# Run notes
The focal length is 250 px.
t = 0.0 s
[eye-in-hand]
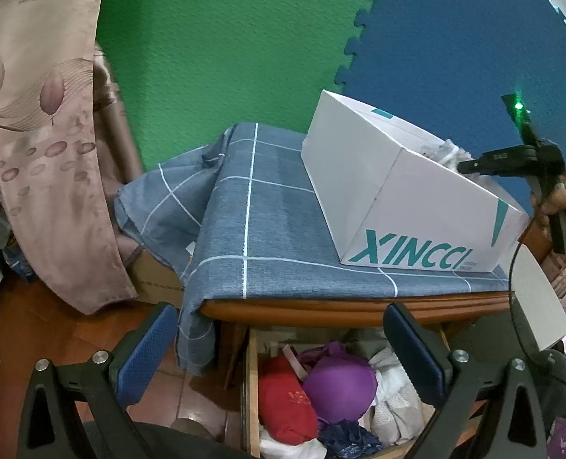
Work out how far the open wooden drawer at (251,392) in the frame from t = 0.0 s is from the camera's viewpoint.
roughly 24 cm
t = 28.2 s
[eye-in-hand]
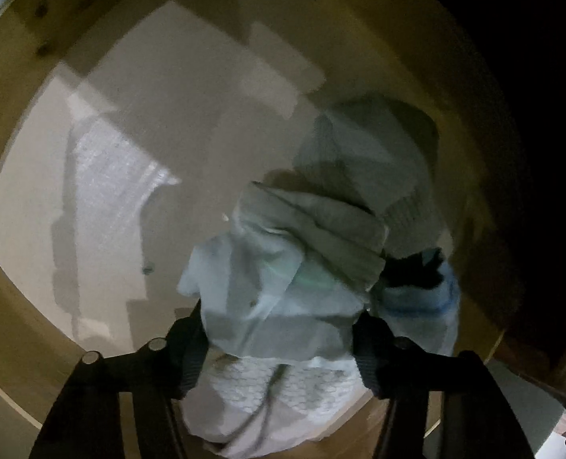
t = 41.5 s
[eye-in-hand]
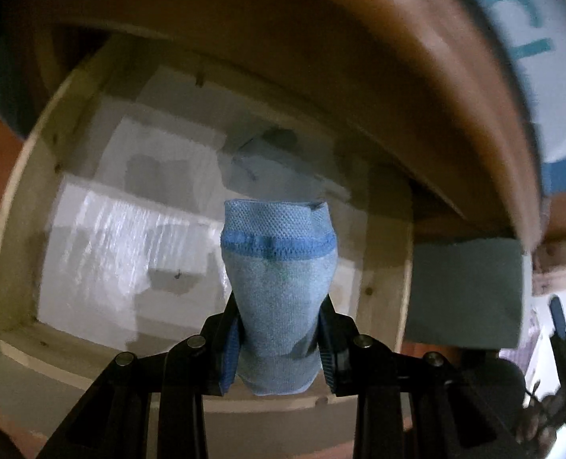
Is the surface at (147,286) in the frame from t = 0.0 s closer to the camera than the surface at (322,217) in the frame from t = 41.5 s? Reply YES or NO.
NO
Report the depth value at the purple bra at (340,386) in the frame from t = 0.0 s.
roughly 26 cm
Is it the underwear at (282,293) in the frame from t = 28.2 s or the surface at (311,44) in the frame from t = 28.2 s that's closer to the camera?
the underwear at (282,293) in the frame from t = 28.2 s
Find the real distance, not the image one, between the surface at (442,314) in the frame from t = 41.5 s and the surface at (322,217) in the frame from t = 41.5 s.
roughly 38 cm
